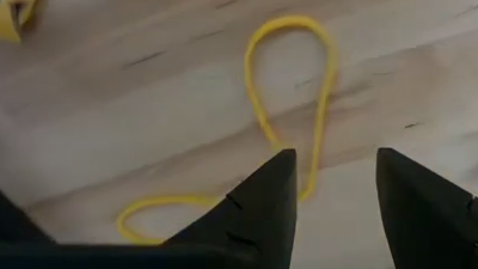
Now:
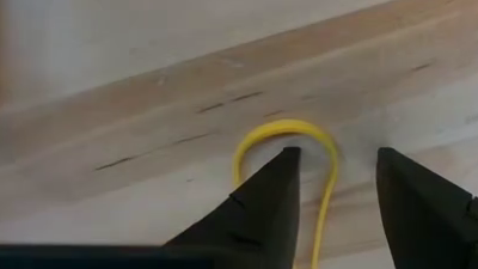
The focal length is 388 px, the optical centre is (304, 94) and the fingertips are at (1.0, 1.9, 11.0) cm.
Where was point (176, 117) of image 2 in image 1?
[196, 13]
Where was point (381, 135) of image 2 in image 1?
[372, 33]
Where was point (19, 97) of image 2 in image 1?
out of view
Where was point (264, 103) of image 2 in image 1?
out of view
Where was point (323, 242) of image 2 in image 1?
[321, 148]
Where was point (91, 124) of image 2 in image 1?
[124, 20]
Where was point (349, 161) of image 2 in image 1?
[345, 60]
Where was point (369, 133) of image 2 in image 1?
[362, 30]
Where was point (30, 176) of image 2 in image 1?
[66, 75]
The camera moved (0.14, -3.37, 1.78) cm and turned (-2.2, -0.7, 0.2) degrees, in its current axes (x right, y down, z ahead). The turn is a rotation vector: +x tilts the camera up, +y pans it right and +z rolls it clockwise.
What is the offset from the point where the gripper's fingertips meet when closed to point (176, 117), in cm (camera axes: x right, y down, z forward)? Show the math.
Match in image 1: (196, 13)
Lens distortion: small
Without the rotation = (196, 13) rotated by (2.2, 0.7, -0.2) degrees = (200, -2)
Shift in y = -2 - 117 = -119 px
Pixels from centre = -2 - 94 = -96 px
Depth = (focal length * move down - pixels from centre * move ahead) / shift = (388 * (-3.37) - (-96) * 1.78) / (-119) = (-1307.56 - (-170.88)) / (-119) = -1136.68 / (-119) = 9.6 cm
Right of the camera = (x - centre x) * depth / focal length = (176 - 304) * 9.6 / 388 = -3.2 cm
Down from the camera = (y - centre y) * depth / focal length = (117 - 94) * 9.6 / 388 = 0.6 cm
Offset = (right, down, depth) - fingertips = (-3.2, 0.6, 9.6) - (1.0, 1.9, 11.0) = (-4.2, -1.3, -1.4) cm
If I closed now, would that point be between the fingertips? maybe
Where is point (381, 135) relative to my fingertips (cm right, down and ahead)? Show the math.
Match in image 1: (372, 33)
Lens distortion: small
Without the rotation = (372, 33) rotated by (2.2, 0.7, -0.2) degrees = (377, 17)
Shift in y = 17 - 135 = -118 px
Pixels from centre = 17 - 94 = -77 px
Depth = (focal length * move down - pixels from centre * move ahead) / shift = (388 * (-3.37) - (-77) * 1.78) / (-118) = (-1307.56 - (-137.06)) / (-118) = -1170.5 / (-118) = 9.9 cm
Right of the camera = (x - centre x) * depth / focal length = (381 - 304) * 9.9 / 388 = 2.0 cm
Down from the camera = (y - centre y) * depth / focal length = (135 - 94) * 9.9 / 388 = 1.0 cm
Offset = (right, down, depth) - fingertips = (2.0, 1.0, 9.9) - (1.0, 1.9, 11.0) = (1.0, -0.9, -1.1) cm
If I closed now, would that point be between the fingertips? maybe
